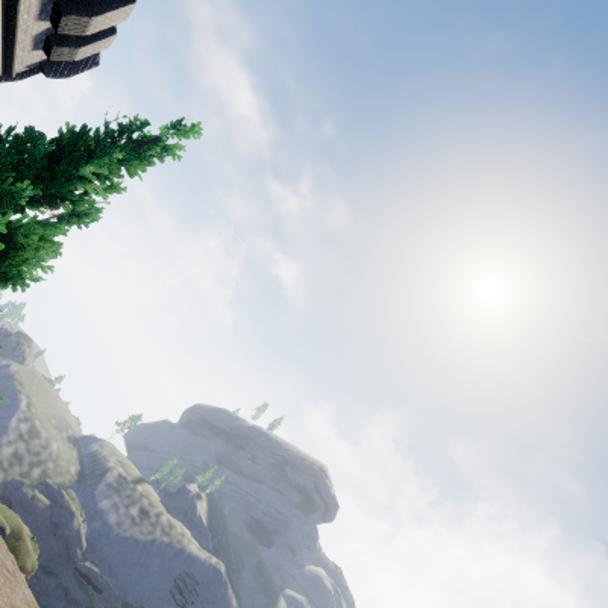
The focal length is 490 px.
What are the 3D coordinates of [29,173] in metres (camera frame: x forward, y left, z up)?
(6.13, 3.15, 1.47)

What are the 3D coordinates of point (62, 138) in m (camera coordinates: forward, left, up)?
(6.84, 3.08, 2.09)

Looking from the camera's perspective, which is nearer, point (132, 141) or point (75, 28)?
point (132, 141)

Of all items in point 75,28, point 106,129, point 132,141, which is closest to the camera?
point 106,129

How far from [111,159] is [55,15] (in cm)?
837

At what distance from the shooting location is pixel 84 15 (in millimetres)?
12479

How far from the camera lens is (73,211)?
6.66 metres

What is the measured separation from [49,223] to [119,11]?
8.98 m

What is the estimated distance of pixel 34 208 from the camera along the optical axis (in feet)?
21.2

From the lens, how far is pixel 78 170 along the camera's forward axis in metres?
6.82

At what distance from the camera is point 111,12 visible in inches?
504

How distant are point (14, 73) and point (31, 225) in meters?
12.6

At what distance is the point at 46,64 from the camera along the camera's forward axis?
16796 millimetres

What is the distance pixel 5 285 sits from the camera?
6.35 meters

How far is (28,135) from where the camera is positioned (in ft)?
20.6

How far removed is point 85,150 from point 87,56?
1287 centimetres

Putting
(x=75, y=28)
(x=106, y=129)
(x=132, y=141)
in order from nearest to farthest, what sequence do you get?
(x=106, y=129) < (x=132, y=141) < (x=75, y=28)

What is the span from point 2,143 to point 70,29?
892 cm

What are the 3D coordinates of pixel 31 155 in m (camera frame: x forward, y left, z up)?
(6.15, 3.14, 1.68)

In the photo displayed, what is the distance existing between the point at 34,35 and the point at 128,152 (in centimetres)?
948

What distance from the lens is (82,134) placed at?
6.77 metres
